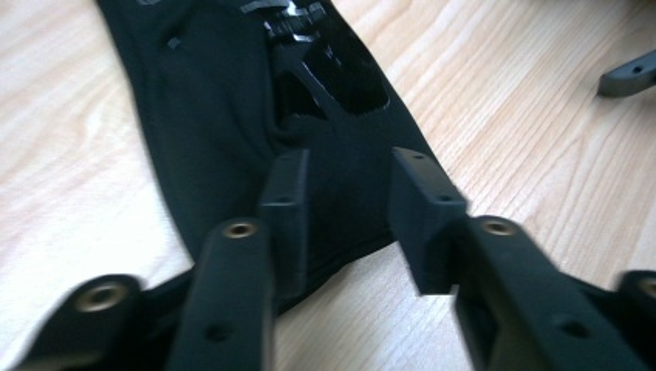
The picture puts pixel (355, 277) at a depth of 12cm.
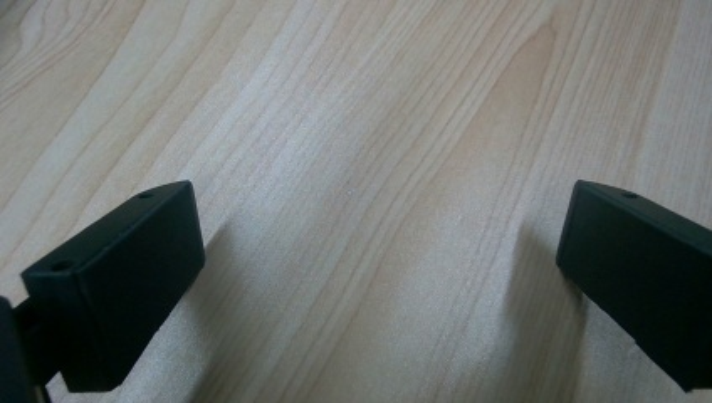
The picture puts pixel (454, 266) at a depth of 10cm.
